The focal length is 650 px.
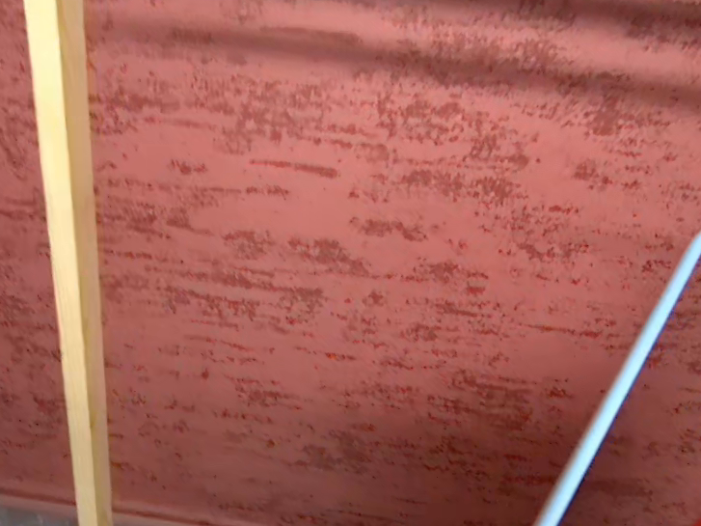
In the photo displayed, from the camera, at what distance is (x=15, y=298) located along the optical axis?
533 millimetres

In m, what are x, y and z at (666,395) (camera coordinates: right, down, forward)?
(0.248, 0.105, 0.600)

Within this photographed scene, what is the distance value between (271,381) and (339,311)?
3.71 inches

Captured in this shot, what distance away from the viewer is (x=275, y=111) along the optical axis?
0.469 meters

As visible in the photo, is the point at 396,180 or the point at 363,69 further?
the point at 396,180

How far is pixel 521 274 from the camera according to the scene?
539 mm

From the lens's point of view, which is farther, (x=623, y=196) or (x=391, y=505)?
(x=391, y=505)

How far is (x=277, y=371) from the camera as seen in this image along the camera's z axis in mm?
578

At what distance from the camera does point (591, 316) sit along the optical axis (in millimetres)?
559

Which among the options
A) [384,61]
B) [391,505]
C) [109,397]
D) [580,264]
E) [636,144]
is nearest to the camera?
[384,61]

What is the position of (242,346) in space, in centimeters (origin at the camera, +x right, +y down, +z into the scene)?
(-9.9, 7.0, 56.3)

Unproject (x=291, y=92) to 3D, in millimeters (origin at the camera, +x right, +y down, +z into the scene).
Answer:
(-46, -109, 463)

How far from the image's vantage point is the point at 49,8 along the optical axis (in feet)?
0.686

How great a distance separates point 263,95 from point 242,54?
2.9 centimetres

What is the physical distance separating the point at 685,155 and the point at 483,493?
32.5cm

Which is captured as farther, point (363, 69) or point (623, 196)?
point (623, 196)

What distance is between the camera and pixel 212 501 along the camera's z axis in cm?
65.8

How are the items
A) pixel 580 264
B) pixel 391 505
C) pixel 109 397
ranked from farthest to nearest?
1. pixel 391 505
2. pixel 109 397
3. pixel 580 264

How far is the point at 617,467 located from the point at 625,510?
5.5 cm

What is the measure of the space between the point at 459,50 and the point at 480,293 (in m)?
0.177

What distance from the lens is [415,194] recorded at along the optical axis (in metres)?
0.504

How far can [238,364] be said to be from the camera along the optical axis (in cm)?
57.2

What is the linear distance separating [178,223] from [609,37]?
0.310 metres
